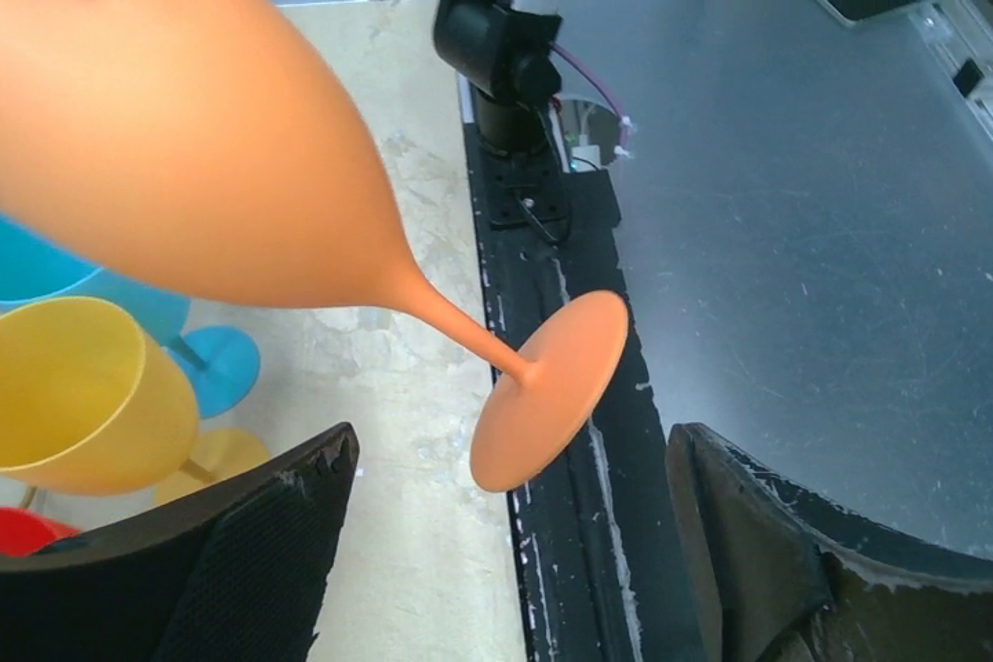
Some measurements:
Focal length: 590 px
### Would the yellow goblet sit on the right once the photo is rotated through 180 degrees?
yes

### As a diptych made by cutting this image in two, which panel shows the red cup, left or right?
left

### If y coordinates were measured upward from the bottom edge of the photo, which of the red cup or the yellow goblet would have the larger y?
the yellow goblet

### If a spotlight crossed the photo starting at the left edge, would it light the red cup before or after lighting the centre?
before

